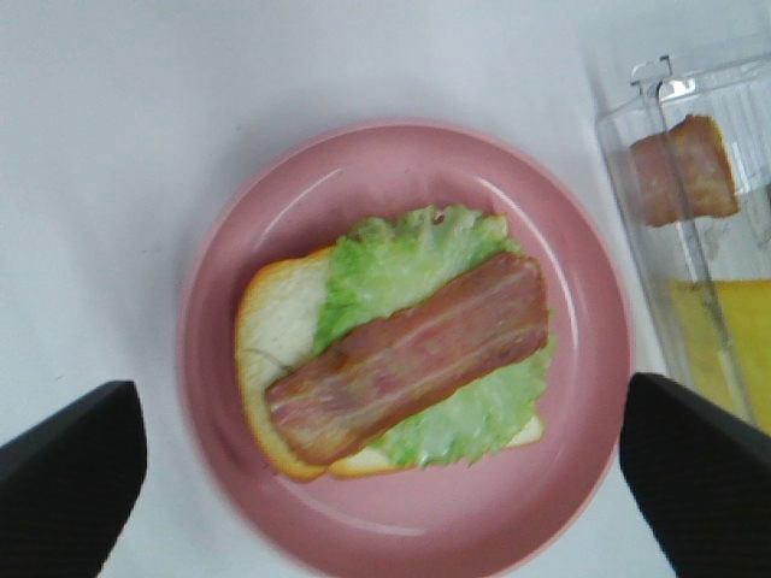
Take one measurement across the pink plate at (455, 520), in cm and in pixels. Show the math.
Actual size ≈ 20.5 cm
Endpoints: (178, 348), (630, 348)
Size in pixels = 630 - 178 = 452 px
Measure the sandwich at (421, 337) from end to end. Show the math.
Actual size ≈ 13.8 cm
Endpoints: (235, 358), (547, 324)
Size in pixels = sqrt((547 - 235)^2 + (358 - 324)^2) = 314 px
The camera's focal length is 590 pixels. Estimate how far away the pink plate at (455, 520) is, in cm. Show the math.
Depth = focal length * actual size / size in pixels = 590 * 20.5 / 452 = 26.8 cm
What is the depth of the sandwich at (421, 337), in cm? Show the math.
Depth = focal length * actual size / size in pixels = 590 * 13.8 / 314 = 25.9 cm
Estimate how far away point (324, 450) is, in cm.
24.5
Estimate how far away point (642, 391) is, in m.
0.113
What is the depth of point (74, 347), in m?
0.246
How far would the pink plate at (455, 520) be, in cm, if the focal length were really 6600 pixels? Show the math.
Depth = focal length * actual size / size in pixels = 6600 * 20.5 / 452 = 299.3 cm
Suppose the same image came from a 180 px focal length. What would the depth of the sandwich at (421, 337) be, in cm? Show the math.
Depth = focal length * actual size / size in pixels = 180 * 13.8 / 314 = 7.9 cm
